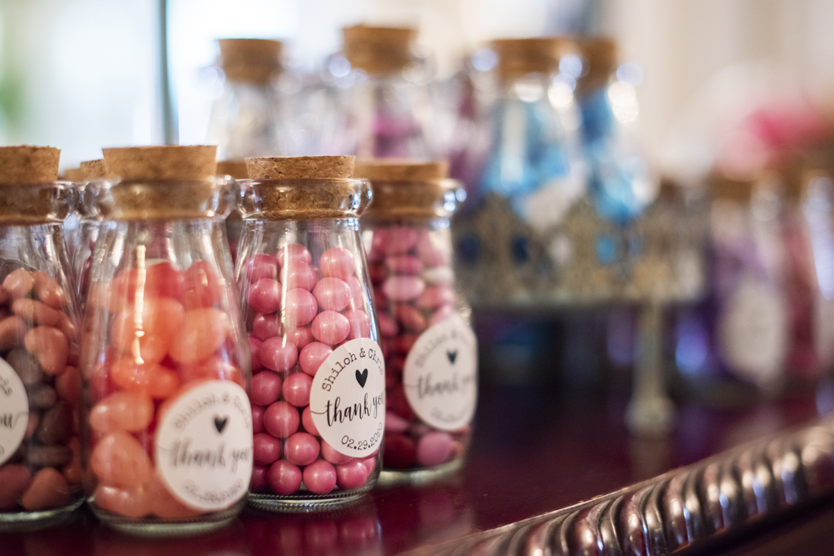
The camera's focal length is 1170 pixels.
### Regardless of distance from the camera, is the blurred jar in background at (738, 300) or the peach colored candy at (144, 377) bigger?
blurred jar in background

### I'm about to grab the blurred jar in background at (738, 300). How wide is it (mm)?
56

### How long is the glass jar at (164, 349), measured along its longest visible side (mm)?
110

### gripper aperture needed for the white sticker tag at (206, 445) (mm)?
37

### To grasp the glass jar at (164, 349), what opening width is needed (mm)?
46

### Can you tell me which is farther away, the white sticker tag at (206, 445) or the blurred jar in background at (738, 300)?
blurred jar in background

